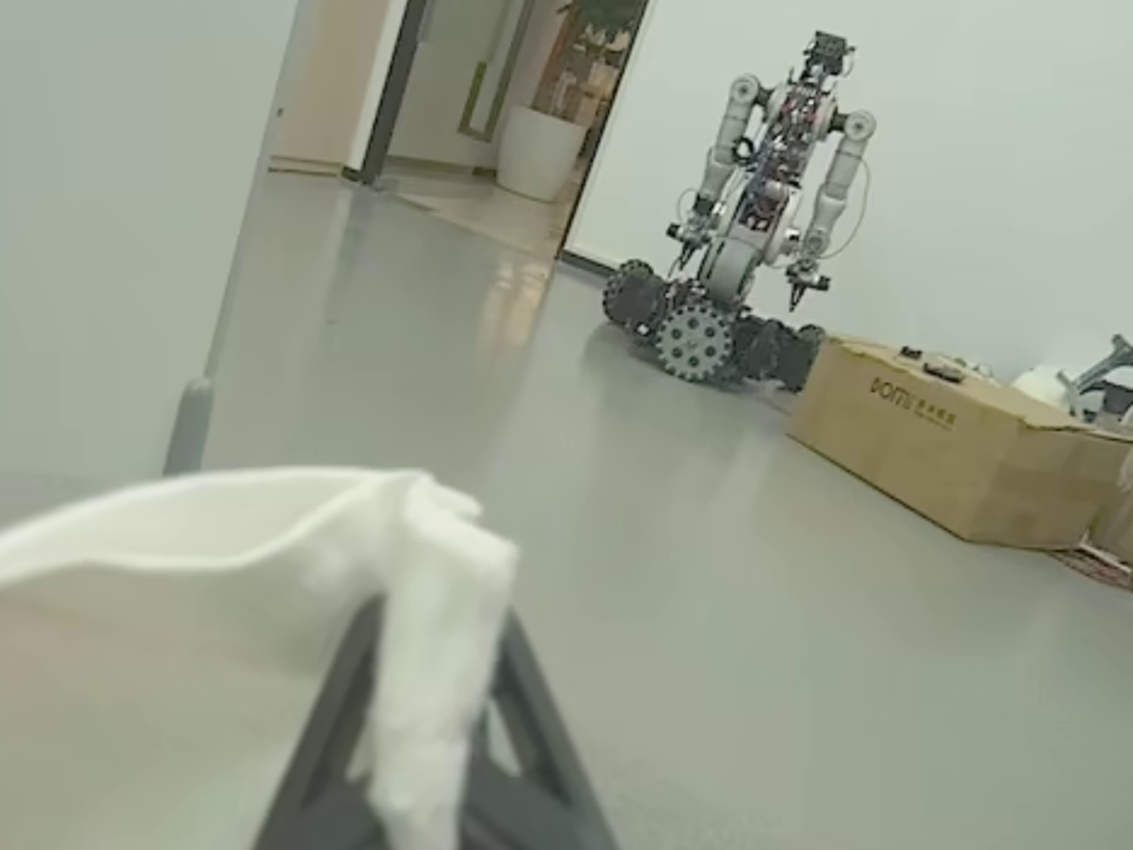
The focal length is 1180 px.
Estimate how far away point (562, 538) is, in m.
1.71
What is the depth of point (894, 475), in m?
2.43
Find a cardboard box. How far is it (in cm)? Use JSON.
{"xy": [959, 449], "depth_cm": 228.8}
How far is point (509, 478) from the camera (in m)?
1.88
